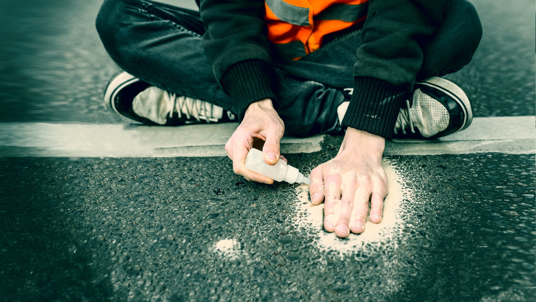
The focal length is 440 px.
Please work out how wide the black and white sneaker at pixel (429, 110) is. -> approx. 11.3 cm
